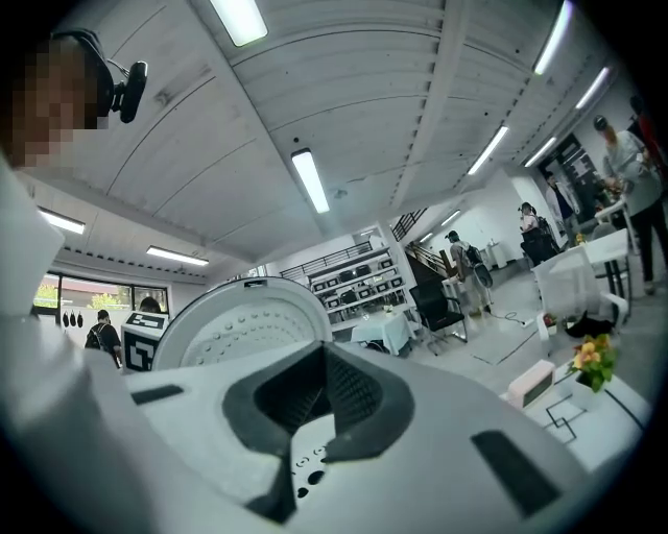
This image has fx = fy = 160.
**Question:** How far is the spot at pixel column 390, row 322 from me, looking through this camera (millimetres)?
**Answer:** The camera is 2007 millimetres from the spot at pixel column 390, row 322.

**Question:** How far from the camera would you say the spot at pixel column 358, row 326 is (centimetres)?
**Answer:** 232.1 centimetres or so.

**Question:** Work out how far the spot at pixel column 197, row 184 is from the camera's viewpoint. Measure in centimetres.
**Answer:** The depth is 143.0 centimetres.

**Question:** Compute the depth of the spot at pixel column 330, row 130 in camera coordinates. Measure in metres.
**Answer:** Its depth is about 1.415 metres.

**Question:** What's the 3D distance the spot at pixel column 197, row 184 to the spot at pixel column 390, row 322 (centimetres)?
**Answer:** Straight line: 302.4 centimetres.

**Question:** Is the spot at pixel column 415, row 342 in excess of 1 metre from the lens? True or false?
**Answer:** True

